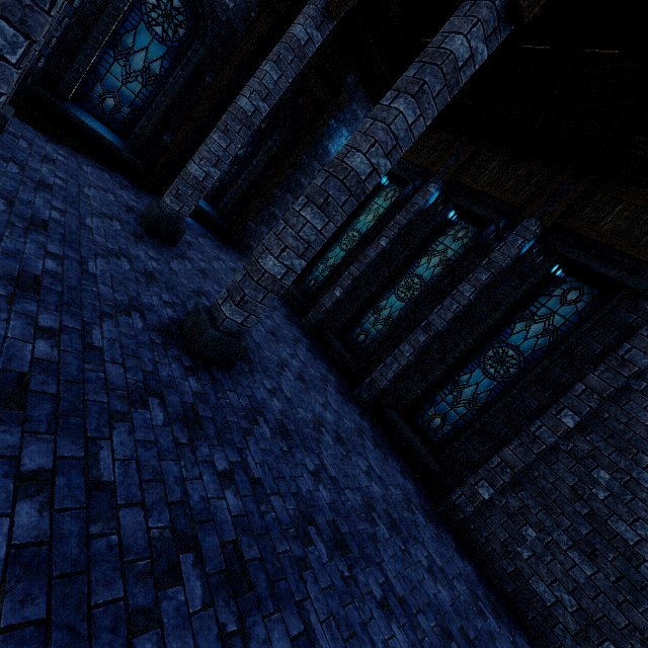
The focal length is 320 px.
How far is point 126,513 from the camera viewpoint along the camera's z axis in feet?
7.34

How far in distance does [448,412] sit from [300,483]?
4.54 meters

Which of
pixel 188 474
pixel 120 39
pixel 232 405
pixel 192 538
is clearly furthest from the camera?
pixel 120 39

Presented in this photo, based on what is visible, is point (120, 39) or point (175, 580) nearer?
point (175, 580)

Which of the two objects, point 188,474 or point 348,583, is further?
point 348,583

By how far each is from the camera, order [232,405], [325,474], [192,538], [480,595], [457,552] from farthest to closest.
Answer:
[457,552], [480,595], [325,474], [232,405], [192,538]

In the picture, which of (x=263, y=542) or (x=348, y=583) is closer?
(x=263, y=542)

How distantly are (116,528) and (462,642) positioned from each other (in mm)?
4112

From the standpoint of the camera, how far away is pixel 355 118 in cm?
1151

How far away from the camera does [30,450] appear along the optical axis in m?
2.12

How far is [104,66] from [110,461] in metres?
9.99

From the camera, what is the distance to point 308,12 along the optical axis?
6074 millimetres

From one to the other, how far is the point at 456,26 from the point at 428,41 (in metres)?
8.04

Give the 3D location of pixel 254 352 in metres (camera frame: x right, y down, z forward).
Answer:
(-1.27, 0.53, 5.95)

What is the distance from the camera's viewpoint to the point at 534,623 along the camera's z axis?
199 inches

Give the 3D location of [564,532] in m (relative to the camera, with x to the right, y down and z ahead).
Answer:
(3.87, 3.35, 5.22)

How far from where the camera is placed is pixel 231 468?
10.8 feet

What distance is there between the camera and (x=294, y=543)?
3107 mm

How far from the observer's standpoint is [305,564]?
9.86 ft

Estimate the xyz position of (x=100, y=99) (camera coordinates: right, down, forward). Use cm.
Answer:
(-572, -575, 830)

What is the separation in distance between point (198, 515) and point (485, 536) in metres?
5.48

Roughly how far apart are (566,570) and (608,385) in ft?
9.92

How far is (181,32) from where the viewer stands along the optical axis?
8.30 metres
